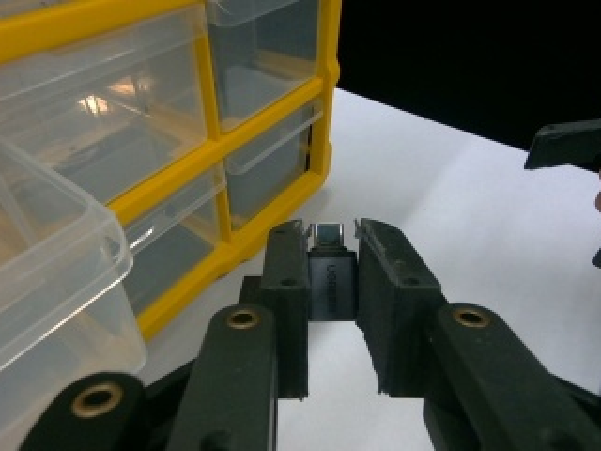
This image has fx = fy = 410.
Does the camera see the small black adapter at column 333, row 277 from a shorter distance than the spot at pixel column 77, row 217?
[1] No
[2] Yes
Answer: [2] Yes
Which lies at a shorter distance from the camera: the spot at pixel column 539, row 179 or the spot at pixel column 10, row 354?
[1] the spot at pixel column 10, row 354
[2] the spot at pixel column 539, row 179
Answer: [1] the spot at pixel column 10, row 354
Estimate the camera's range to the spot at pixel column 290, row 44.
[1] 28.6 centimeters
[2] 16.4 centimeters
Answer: [1] 28.6 centimeters
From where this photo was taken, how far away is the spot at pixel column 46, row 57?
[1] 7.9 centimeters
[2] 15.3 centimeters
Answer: [2] 15.3 centimeters
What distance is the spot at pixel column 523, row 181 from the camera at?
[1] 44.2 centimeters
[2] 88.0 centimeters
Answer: [1] 44.2 centimeters
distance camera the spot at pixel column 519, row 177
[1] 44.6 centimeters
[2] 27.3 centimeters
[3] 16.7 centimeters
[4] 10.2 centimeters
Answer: [1] 44.6 centimeters
